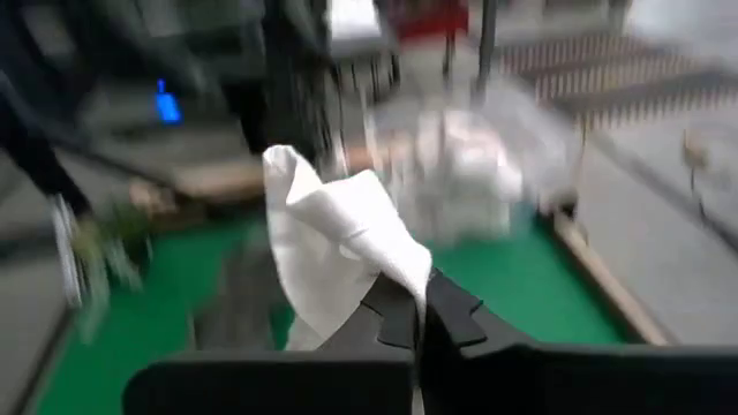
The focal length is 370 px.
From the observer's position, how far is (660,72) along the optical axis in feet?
9.29

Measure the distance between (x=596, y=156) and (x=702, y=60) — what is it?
1746 millimetres

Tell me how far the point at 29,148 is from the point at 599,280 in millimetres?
793

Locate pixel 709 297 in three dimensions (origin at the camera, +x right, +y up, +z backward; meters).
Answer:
(1.278, -0.336, -1.400)

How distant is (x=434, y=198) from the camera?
51.1 centimetres

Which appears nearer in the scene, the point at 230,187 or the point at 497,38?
the point at 230,187

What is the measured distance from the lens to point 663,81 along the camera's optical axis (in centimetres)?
272.2

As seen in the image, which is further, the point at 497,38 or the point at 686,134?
the point at 497,38

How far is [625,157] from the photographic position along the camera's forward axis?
2.09 meters

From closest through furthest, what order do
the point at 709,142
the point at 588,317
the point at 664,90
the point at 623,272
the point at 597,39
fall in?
the point at 588,317, the point at 623,272, the point at 709,142, the point at 664,90, the point at 597,39

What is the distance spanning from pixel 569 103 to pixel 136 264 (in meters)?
2.81

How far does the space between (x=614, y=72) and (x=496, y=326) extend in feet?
11.73

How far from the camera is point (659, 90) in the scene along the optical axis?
8.631ft

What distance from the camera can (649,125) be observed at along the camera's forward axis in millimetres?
2312

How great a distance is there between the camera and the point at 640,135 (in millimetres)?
2236

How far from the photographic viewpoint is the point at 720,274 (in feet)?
4.83

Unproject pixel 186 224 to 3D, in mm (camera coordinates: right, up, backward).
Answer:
(-334, -26, -659)

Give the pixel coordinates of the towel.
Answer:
[334,225]
